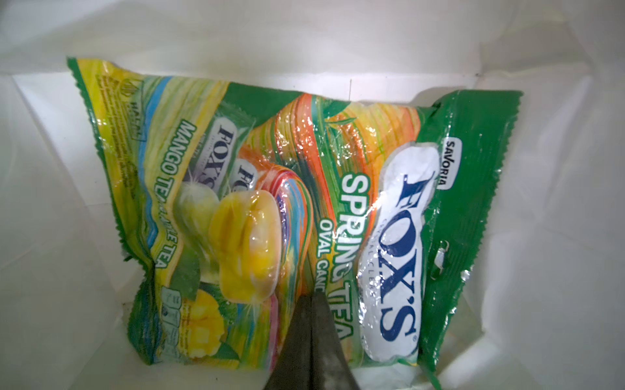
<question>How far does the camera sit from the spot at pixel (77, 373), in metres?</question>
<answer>0.108 metres</answer>
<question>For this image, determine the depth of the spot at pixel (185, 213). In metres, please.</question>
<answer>0.090 metres</answer>
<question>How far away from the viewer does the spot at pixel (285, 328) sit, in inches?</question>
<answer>3.8 inches</answer>
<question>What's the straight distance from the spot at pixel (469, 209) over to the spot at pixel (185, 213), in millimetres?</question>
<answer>119 millimetres</answer>
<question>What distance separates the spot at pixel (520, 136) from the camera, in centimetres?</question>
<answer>8.8 centimetres</answer>
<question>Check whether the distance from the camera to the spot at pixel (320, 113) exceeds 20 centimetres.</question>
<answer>No</answer>
